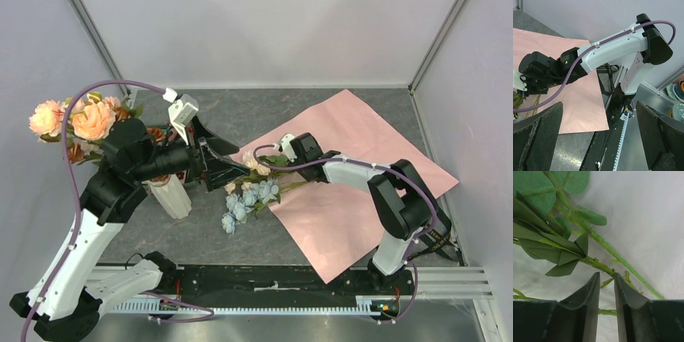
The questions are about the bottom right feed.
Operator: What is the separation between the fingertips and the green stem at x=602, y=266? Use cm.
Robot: 1.2
